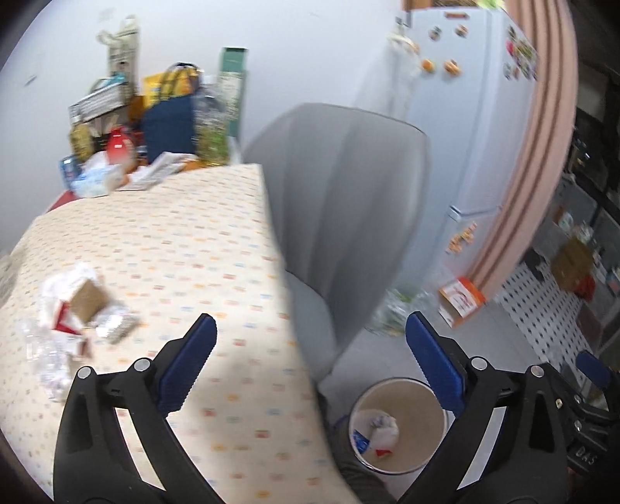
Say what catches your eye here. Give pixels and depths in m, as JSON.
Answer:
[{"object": "round waste bin", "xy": [399, 423], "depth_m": 0.535}, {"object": "patterned tablecloth", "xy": [186, 252], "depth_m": 0.289}, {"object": "grey chair", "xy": [341, 202], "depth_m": 0.515}]

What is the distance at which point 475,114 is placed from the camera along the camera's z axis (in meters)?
0.581

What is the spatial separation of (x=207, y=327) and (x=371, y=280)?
0.360 metres

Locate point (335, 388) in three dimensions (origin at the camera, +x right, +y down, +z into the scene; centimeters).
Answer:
(10.2, 54.7, 81.2)

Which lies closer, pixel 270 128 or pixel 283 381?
pixel 283 381

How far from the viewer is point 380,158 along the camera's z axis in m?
0.425

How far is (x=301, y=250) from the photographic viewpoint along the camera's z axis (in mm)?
639

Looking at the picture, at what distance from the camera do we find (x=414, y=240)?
1055 mm

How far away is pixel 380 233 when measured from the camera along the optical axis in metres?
0.406

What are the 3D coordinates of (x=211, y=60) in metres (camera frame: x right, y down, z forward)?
(-0.373, -0.713, 0.640)

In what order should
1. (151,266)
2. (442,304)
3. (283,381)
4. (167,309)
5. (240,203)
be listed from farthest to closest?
(442,304), (240,203), (151,266), (167,309), (283,381)

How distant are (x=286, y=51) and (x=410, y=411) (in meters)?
1.304

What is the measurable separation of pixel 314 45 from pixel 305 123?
55.0 cm

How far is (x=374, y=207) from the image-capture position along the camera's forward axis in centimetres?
43.4

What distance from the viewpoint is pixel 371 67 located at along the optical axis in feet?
2.715

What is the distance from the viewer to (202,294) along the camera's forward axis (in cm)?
24.1

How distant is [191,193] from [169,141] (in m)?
0.254

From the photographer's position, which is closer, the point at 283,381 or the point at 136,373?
the point at 136,373
